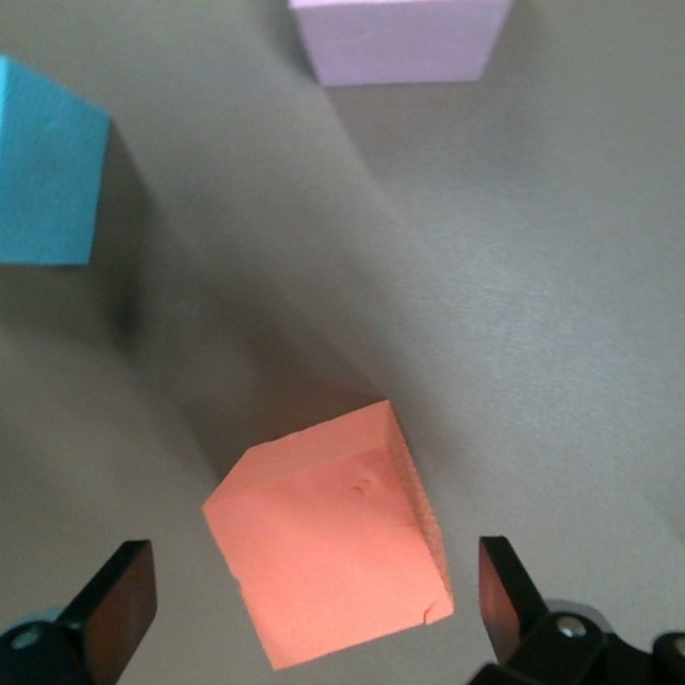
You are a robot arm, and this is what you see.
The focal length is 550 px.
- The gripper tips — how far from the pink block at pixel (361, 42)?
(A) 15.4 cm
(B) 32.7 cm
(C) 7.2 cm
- A
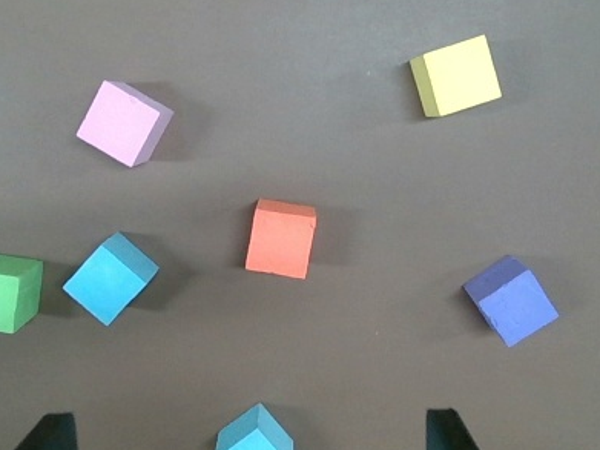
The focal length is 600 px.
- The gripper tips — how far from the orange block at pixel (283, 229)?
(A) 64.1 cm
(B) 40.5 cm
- B
